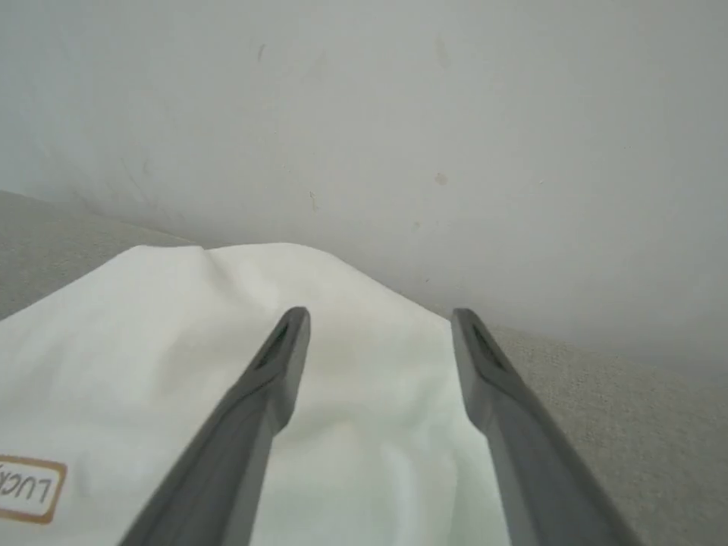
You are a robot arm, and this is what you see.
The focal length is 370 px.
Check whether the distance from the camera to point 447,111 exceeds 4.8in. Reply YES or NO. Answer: YES
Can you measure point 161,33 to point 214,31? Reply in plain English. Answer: The distance is about 2.3in.
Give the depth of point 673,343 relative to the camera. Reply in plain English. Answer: Somewhere near 12.0in.
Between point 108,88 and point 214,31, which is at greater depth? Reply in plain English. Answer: Point 108,88 is deeper.
